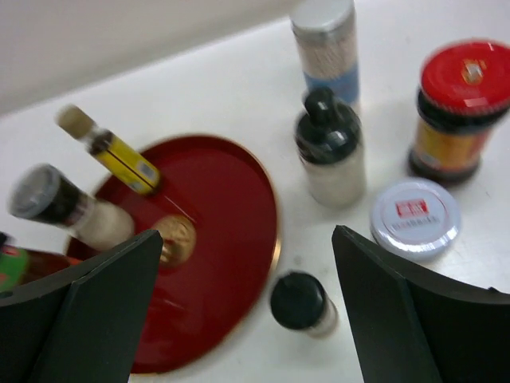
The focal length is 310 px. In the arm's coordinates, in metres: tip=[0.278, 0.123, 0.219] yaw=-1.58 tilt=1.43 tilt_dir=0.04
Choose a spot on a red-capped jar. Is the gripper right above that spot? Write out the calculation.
Red-capped jar: at (462, 104)
Going straight down, the gripper lands at: (294, 284)
Gap right in the picture ≈ 0.137 m
Gap up in the picture ≈ 0.103 m
Picture right, in the arm's axes = (cos(yaw), sin(yaw)) = (cos(-1.58), sin(-1.58)) = (-0.009, -1.000)
Picture up, in the arm's axes = (-sin(yaw), cos(yaw)) = (1.000, -0.009)
Move = gap right × picture right + gap up × picture up = 0.137 × (-0.009, -1.000) + 0.103 × (1.000, -0.009) = (0.102, -0.138) m
Target = tip + move = (0.278, 0.123) + (0.102, -0.138) = (0.380, -0.015) m
Length of the move = √(0.102² + (-0.138)²) = 0.172 m
Lined up (within 0.02 m)? 0.172 ≥ 0.02, so no
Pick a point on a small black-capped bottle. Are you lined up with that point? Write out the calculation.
Small black-capped bottle: at (299, 302)
Going straight down, the gripper lands at: (294, 284)
Gap right in the picture ≈ 0.003 m
Gap up in the picture ≈ -0.013 m
Picture right, in the arm's axes = (cos(yaw), sin(yaw)) = (cos(-1.58), sin(-1.58)) = (-0.009, -1.000)
Picture up, in the arm's axes = (-sin(yaw), cos(yaw)) = (1.000, -0.009)
Move = gap right × picture right + gap up × picture up = 0.003 × (-0.009, -1.000) + (-0.013) × (1.000, -0.009) = (-0.013, -0.003) m
Target = tip + move = (0.278, 0.123) + (-0.013, -0.003) = (0.265, 0.120) m
Length of the move = √((-0.013)² + (-0.003)²) = 0.013 m
Lined up (within 0.02 m)? 0.013 < 0.02, so yes
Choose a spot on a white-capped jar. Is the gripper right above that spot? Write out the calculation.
White-capped jar: at (414, 217)
Going straight down, the gripper lands at: (294, 284)
Gap right in the picture ≈ 0.092 m
Gap up in the picture ≈ 0.042 m
Picture right, in the arm's axes = (cos(yaw), sin(yaw)) = (cos(-1.58), sin(-1.58)) = (-0.009, -1.000)
Picture up, in the arm's axes = (-sin(yaw), cos(yaw)) = (1.000, -0.009)
Move = gap right × picture right + gap up × picture up = 0.092 × (-0.009, -1.000) + 0.042 × (1.000, -0.009) = (0.041, -0.092) m
Target = tip + move = (0.278, 0.123) + (0.041, -0.092) = (0.319, 0.031) m
Length of the move = √(0.041² + (-0.092)²) = 0.101 m
Lined up (within 0.02 m)? 0.101 ≥ 0.02, so no
